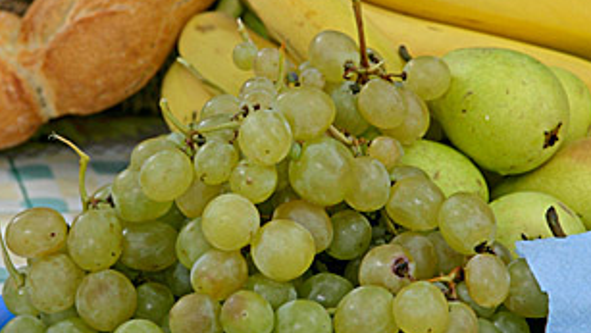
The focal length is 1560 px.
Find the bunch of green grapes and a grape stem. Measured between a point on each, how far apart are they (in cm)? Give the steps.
Bunch of green grapes: at (287, 293), depth ≈ 56.7 cm
Grape stem: at (81, 166), depth ≈ 57.9 cm
Offset in the image plane ≈ 8.9 cm
Depth offset = 57.9 - 56.7 = 1.2 cm
Distance = √(offset in the image plane² + depth offset²) = √(8.9² + 1.2²) = 9.0 cm
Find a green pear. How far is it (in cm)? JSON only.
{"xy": [503, 108], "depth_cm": 67.8}
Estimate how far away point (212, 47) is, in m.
0.857
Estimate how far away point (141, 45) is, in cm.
89.1
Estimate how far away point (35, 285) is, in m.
0.584
